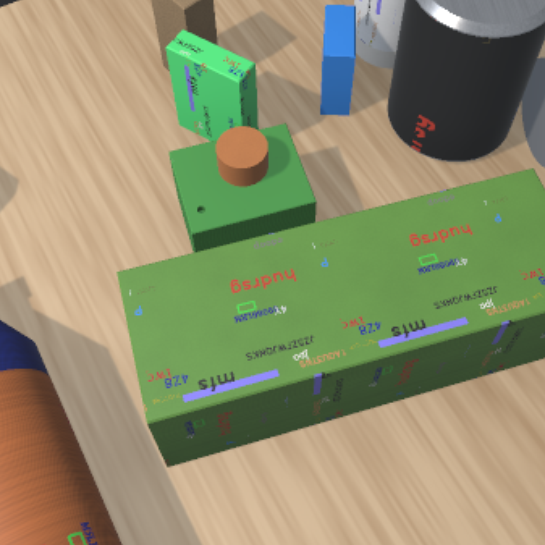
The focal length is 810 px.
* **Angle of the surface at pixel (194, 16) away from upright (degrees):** 0°
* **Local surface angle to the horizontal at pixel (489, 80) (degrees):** 90°
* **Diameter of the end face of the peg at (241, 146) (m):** 0.026 m
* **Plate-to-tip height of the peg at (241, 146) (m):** 0.016 m
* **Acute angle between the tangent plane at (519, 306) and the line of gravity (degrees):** 90°
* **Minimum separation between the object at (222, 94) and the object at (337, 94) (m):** 0.041 m
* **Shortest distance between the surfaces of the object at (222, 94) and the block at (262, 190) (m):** 0.015 m
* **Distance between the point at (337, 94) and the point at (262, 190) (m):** 0.096 m
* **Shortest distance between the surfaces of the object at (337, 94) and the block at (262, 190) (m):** 0.045 m
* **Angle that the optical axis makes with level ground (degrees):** 62°
